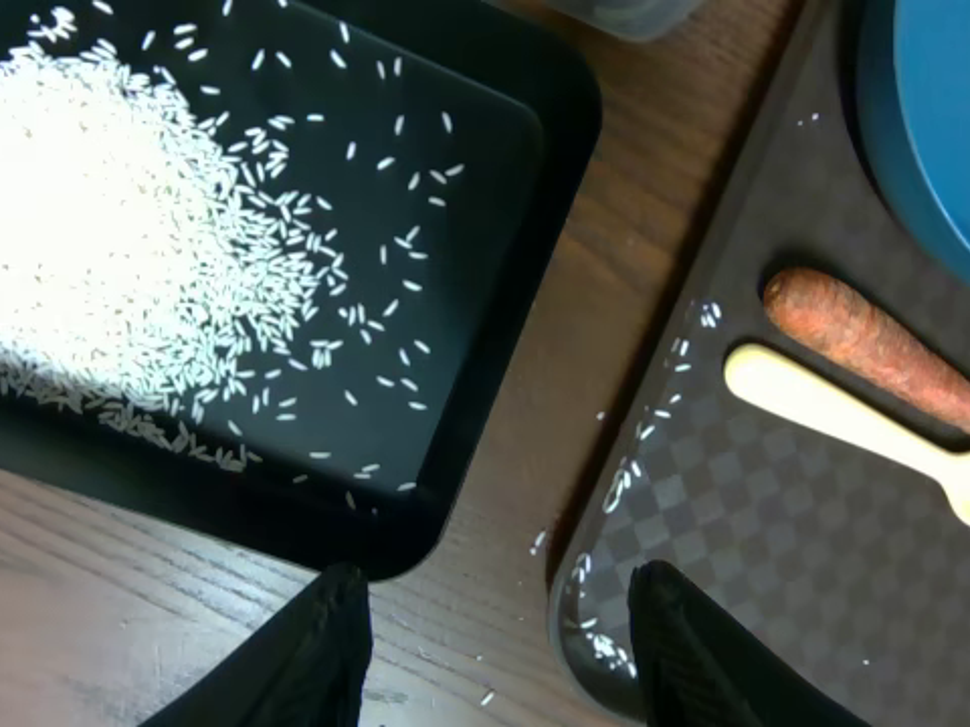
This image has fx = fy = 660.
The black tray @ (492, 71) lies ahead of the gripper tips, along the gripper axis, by 18.8 cm.
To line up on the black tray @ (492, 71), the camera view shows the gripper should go up.
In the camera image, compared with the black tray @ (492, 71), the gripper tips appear lower.
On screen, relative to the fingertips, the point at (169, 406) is higher.
